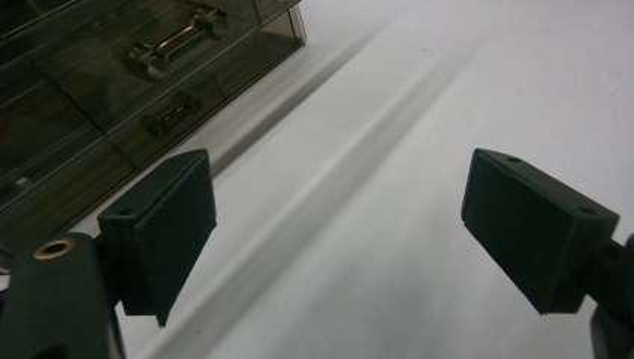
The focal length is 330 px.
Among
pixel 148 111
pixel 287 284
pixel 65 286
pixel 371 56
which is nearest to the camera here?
pixel 65 286

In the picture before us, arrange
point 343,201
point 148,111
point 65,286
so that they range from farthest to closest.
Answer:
1. point 148,111
2. point 343,201
3. point 65,286

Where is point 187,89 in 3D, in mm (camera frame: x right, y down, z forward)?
(-78, -54, 194)

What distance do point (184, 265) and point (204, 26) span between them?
0.076m

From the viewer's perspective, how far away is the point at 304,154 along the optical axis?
175 mm

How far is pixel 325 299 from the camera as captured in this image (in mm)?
123

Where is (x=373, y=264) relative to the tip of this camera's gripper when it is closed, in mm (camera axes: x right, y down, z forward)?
(12, 31, 16)

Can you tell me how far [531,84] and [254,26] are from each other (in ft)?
0.547

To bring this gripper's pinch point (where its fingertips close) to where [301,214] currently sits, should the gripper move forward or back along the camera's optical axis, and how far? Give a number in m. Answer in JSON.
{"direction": "forward", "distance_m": 0.039}

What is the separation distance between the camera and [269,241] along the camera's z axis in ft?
0.476

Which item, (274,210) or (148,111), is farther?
(148,111)

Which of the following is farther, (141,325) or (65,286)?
(141,325)

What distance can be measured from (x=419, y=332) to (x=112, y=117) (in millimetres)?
177

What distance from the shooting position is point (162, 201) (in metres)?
0.073

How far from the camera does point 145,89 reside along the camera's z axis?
177mm

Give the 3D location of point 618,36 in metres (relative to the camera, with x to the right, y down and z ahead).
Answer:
(0.166, -0.079, 0.178)

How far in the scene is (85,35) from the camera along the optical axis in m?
0.149

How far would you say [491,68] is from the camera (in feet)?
0.608

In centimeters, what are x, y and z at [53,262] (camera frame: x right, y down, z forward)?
(-4.9, 1.5, 5.9)

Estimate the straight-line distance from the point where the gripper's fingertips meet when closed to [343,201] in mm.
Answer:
39

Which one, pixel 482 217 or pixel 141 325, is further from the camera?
pixel 141 325

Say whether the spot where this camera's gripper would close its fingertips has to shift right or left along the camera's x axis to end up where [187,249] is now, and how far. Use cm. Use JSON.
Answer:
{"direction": "left", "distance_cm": 4.3}

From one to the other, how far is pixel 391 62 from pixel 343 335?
169mm

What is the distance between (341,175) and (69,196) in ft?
0.473

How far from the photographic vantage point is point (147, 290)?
6.9cm

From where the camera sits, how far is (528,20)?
8.15 inches
